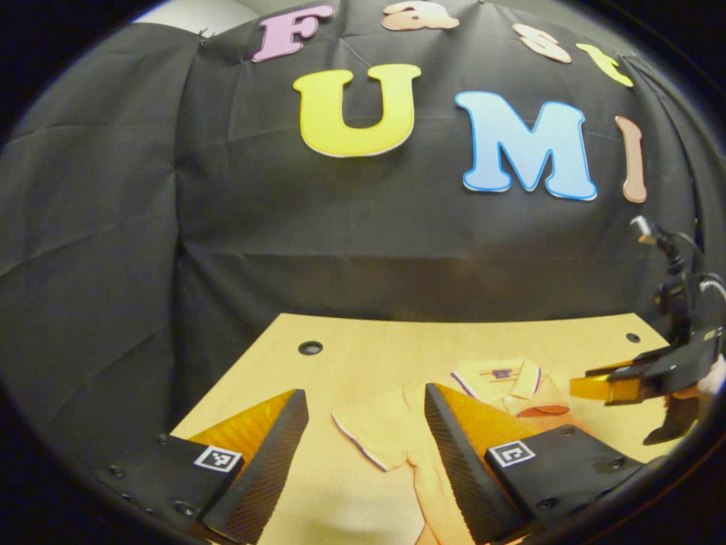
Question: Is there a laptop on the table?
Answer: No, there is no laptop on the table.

Question: What depth would a depth sensor at the camera report for the collar at column 498, row 374? Answer in centimeters. Round it.
Answer: 43 centimeters

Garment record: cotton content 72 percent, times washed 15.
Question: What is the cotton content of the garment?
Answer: The garment's cotton content is 72 percent.

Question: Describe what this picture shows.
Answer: A fisheye view shows a gripper's two open jaws over a wooden table with a pale orange collared shirt on it, another gripper at the right, and a black cloth backdrop with colourful letters.

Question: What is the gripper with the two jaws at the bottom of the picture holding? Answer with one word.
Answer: Nothing

